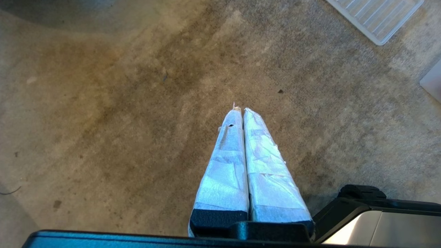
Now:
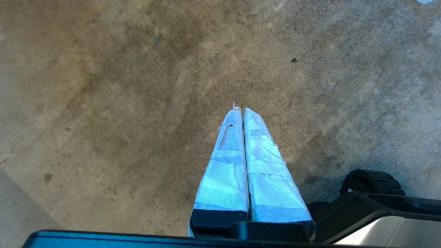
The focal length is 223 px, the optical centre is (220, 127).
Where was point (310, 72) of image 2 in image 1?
[295, 101]
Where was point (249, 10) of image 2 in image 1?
[240, 53]
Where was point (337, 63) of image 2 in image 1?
[318, 93]
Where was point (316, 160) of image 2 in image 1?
[308, 179]
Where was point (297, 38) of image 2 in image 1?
[281, 73]
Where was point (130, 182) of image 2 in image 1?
[135, 206]
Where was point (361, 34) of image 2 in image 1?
[334, 69]
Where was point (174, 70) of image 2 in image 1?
[179, 102]
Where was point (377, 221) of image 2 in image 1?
[359, 216]
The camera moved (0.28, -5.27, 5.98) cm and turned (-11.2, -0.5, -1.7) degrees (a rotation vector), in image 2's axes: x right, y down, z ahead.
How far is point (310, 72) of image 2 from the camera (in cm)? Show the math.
Match in image 1: (295, 101)
Lens distortion: small
Corrected for the turn = (295, 101) rotated by (11.2, 0.5, 1.7) degrees = (302, 57)
Disparity in y = 57 - 72 = -15 px
Pixels from centre = 57 - 127 = -70 px
Depth = (focal length · move down - pixels from centre · move ahead) / disparity = (223 · (-5.27) - (-70) · 5.98) / (-15) = (-1175.21 - (-418.6)) / (-15) = -756.61 / (-15) = 50.4 cm
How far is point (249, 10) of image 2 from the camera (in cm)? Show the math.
Match in image 1: (240, 53)
Lens distortion: small
Corrected for the turn = (240, 53) rotated by (11.2, 0.5, 1.7) degrees = (247, 1)
Disparity in y = 1 - 10 = -9 px, too small to triangulate
Depth by eye ≈ 49.8 cm
